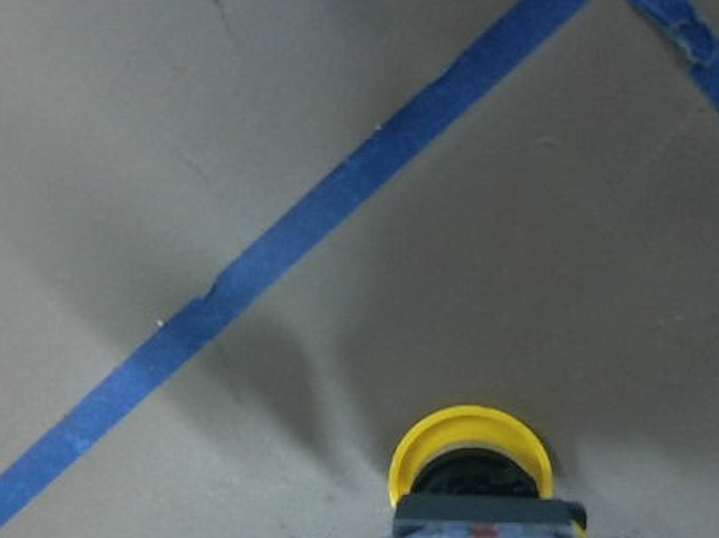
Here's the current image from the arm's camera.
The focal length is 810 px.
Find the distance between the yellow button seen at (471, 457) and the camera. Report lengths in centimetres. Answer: 17.8cm
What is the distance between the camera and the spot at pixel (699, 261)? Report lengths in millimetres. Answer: 179mm
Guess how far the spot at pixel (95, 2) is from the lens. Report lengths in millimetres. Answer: 186mm
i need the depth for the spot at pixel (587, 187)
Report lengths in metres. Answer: 0.179m
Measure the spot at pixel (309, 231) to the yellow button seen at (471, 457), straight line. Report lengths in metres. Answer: 0.064m
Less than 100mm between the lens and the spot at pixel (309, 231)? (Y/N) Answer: N
